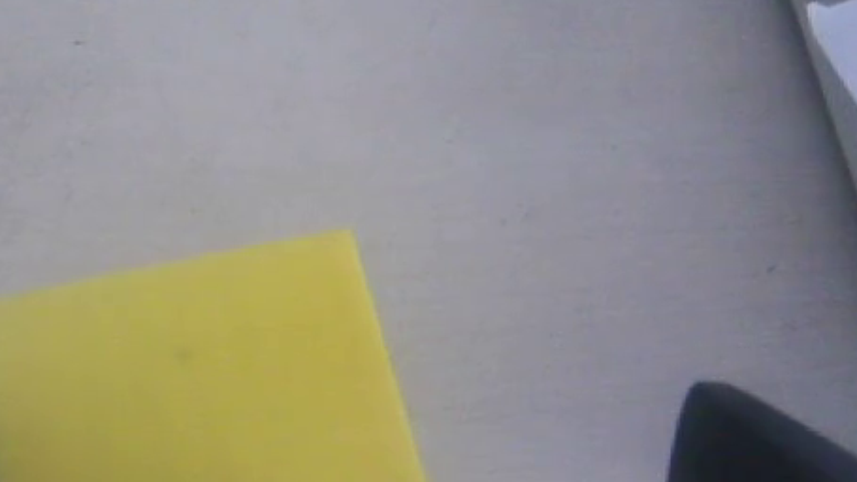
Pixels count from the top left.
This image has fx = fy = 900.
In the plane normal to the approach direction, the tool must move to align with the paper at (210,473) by 1.9 cm left and 0.9 cm down.
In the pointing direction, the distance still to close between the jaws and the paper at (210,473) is 1.0 cm.
